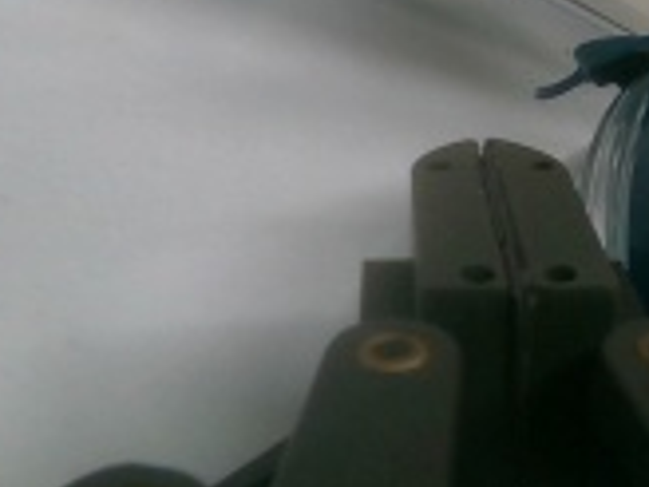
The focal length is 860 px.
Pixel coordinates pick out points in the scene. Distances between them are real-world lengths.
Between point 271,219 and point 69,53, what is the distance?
0.04 meters

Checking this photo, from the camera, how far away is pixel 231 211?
0.462 ft

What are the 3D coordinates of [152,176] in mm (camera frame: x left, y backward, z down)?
(26, -132, -10)

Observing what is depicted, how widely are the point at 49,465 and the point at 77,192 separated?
36 millimetres

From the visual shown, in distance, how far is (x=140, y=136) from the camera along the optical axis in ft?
0.43

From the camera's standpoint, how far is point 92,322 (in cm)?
12.0

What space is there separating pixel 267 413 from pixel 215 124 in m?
0.05

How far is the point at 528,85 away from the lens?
0.22 meters

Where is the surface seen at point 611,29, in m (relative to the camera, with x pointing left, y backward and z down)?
(-0.089, -0.254, -0.066)

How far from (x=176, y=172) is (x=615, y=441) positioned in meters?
0.09

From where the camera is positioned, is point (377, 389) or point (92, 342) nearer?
point (377, 389)

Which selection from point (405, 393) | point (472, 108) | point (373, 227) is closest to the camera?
point (405, 393)

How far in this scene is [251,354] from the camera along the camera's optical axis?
0.449ft

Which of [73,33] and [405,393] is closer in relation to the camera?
[405,393]

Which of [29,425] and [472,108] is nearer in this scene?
[29,425]

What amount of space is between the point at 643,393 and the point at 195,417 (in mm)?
76

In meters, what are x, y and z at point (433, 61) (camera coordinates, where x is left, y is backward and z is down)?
(-0.025, -0.191, -0.041)

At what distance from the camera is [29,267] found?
11.6cm

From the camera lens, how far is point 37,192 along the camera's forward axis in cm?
11.9

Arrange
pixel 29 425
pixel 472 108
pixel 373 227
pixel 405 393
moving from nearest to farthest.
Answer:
1. pixel 405 393
2. pixel 29 425
3. pixel 373 227
4. pixel 472 108

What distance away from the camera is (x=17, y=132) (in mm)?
119

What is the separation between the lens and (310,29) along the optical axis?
0.545ft

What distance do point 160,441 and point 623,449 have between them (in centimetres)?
7.3
